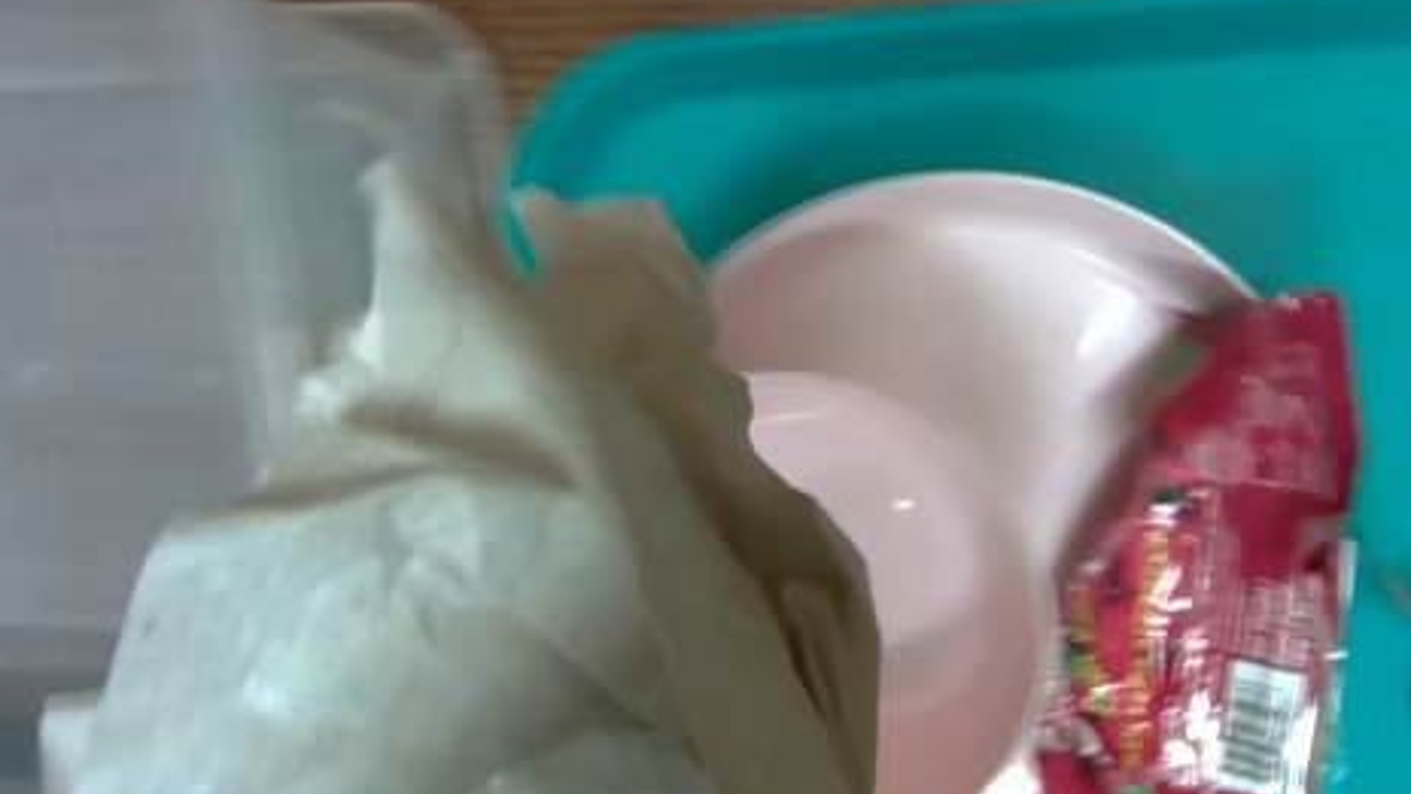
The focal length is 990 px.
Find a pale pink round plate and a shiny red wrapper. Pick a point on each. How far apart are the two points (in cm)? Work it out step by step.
Pale pink round plate: pixel (986, 293), depth ~ 24.0 cm
Shiny red wrapper: pixel (1196, 692), depth ~ 23.6 cm
Gap in the image plane ~ 10.8 cm
Depth gap = 24.0 - 23.6 = 0.4 cm
Distance = sqrt(gap in the image plane**2 + depth gap**2) = sqrt(10.8**2 + 0.4**2) = 10.8 cm
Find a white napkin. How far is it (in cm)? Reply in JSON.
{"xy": [500, 655], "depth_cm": 10.5}
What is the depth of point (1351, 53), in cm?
22.5
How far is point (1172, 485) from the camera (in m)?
0.226
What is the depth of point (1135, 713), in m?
0.240
